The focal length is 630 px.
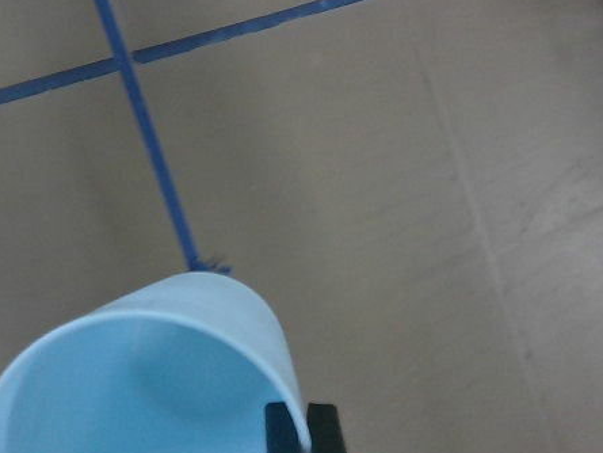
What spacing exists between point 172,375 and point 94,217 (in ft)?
0.791

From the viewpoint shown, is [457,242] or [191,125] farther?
[457,242]

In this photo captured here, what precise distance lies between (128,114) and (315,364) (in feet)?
0.751

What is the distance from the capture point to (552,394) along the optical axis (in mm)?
558

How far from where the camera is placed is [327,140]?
493 millimetres

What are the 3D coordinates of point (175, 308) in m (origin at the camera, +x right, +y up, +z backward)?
(-0.030, -0.020, -0.150)

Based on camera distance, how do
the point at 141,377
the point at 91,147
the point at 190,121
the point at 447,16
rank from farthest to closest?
1. the point at 447,16
2. the point at 190,121
3. the point at 91,147
4. the point at 141,377

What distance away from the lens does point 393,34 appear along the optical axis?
52.2 cm

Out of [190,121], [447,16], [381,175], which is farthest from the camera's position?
[447,16]

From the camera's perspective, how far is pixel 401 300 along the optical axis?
1.667ft

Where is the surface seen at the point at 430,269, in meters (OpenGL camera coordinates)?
(0.104, -0.035, -0.520)

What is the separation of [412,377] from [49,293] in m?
0.283

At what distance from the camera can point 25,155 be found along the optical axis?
1.340 feet

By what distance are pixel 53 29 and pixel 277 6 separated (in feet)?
0.552

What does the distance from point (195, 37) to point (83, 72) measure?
0.087m

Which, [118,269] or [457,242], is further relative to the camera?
[457,242]

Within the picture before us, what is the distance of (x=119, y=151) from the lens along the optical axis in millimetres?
432

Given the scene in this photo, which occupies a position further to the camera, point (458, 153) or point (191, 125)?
point (458, 153)

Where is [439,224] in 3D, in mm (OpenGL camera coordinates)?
(113, 2, -526)

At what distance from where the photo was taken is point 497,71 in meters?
0.560

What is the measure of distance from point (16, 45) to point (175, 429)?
31.8 centimetres

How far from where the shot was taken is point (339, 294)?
0.488 m

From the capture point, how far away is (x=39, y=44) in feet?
1.366
